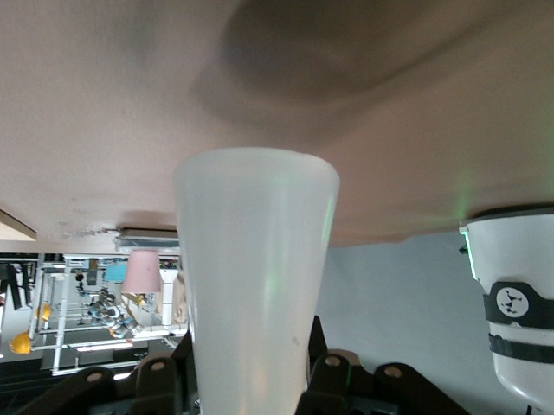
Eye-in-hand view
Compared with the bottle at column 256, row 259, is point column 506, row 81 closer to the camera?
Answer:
No
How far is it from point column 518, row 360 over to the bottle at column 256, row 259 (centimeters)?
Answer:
Approx. 46.4 centimeters
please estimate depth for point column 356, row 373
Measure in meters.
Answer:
Approx. 0.114 meters
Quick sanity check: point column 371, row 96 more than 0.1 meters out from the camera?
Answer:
Yes
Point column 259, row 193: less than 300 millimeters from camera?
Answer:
Yes
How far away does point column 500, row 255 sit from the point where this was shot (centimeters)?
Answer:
Approx. 44.1 centimeters
